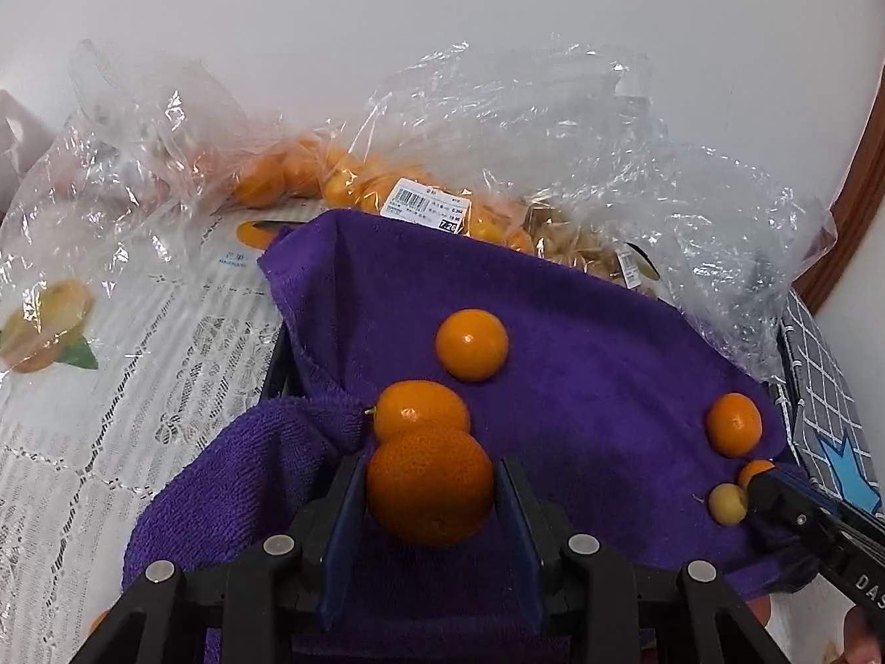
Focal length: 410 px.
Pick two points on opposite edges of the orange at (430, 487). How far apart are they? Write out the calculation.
Actual size ≈ 3.6 cm
Endpoints: (430, 424), (430, 545)
Size in pixels = 545 - 424 = 121 px
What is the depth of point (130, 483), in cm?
11.5
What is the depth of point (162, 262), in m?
0.193
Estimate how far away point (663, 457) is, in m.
0.201
